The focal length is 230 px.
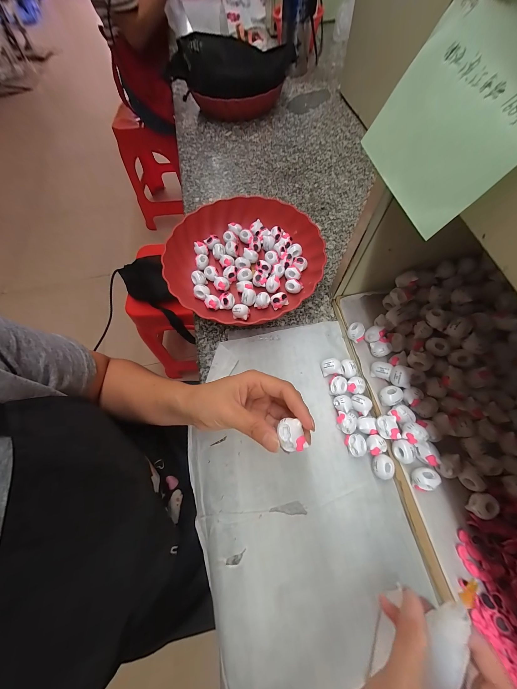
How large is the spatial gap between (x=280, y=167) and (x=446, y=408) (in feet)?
1.837

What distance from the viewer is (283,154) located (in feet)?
1.762

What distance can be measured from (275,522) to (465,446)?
227 mm

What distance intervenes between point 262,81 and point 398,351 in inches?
28.68

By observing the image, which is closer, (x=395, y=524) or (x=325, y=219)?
(x=395, y=524)

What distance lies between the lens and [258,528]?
9.87 inches

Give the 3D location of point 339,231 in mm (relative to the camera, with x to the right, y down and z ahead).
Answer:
(151, -211, 428)

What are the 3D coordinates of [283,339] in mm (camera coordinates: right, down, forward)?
(37, -8, 336)

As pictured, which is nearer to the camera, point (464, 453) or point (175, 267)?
point (464, 453)

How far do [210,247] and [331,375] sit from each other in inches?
11.70

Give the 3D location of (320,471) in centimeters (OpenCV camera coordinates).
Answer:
(7.3, 15.0, 27.0)

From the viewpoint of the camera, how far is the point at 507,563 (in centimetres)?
21.3

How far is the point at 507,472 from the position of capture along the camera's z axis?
24.2cm

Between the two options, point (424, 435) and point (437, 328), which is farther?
point (437, 328)

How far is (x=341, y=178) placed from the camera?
1.609 feet

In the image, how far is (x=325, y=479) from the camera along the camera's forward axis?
0.267 meters

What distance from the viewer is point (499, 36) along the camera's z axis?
106 millimetres

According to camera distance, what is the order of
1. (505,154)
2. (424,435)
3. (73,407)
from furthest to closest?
(424,435) > (73,407) > (505,154)

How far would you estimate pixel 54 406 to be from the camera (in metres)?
0.199

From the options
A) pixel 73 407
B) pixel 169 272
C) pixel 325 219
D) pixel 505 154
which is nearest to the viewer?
pixel 505 154

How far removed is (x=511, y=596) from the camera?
0.205m

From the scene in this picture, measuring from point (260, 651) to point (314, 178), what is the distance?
28.10 inches

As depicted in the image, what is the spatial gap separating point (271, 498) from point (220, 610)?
110 mm
